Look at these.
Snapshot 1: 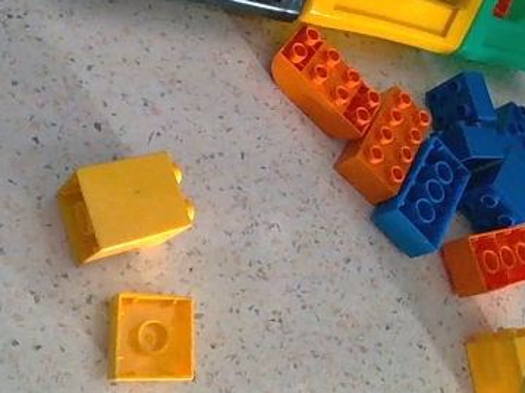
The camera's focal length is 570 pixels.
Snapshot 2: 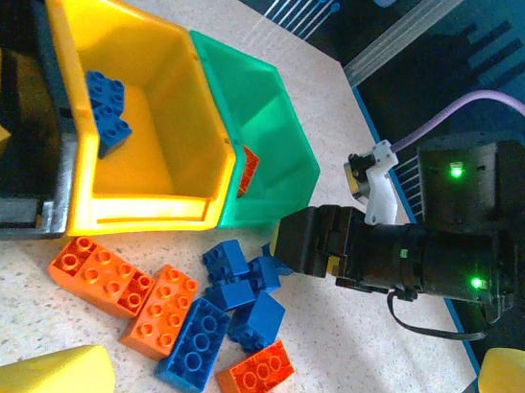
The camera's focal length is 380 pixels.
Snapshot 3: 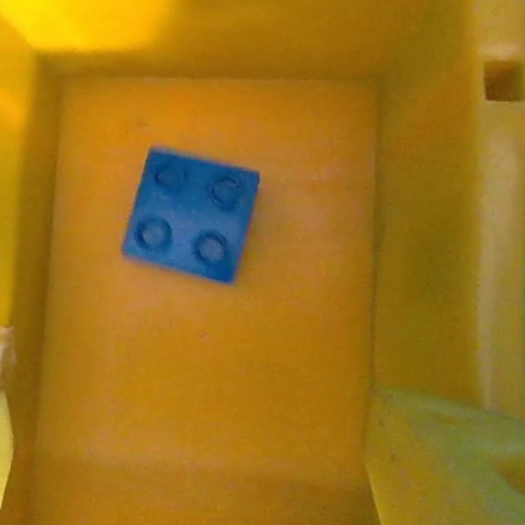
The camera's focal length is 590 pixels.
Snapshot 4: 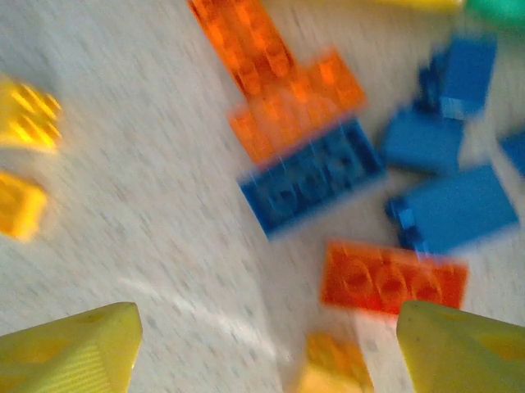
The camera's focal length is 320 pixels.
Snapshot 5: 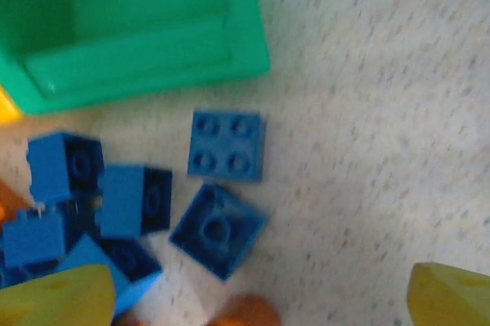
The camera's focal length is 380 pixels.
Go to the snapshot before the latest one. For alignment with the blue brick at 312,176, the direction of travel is right.
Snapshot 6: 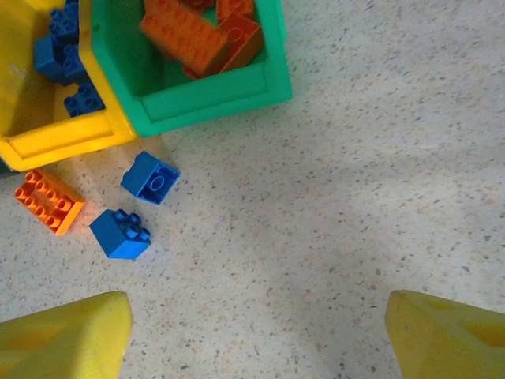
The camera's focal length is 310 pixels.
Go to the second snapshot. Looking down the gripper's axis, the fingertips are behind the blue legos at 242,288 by 19.2cm.
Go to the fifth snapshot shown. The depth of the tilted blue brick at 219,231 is 16.7cm.
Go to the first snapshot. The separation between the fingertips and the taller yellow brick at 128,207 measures 12.6cm.
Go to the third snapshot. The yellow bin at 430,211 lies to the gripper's right.
